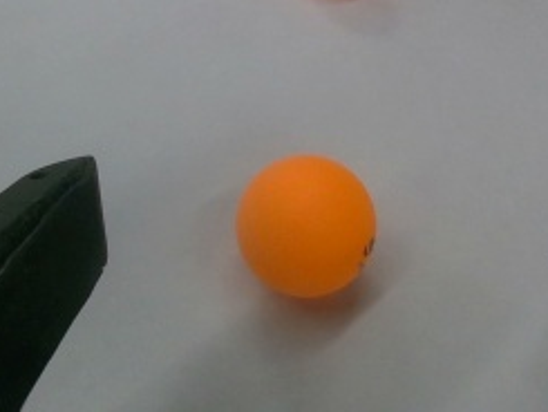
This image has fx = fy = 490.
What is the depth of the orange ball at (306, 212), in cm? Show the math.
Real span ≈ 3.7 cm
Opposite edges: (306, 157), (306, 296)
Apparent span = 296 − 157 = 139 px
Depth = focal length × real span ÷ apparent span = 490 × 3.7 ÷ 139 = 13.0 cm
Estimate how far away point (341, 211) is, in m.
0.127
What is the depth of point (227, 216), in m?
0.167
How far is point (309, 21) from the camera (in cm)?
25.0
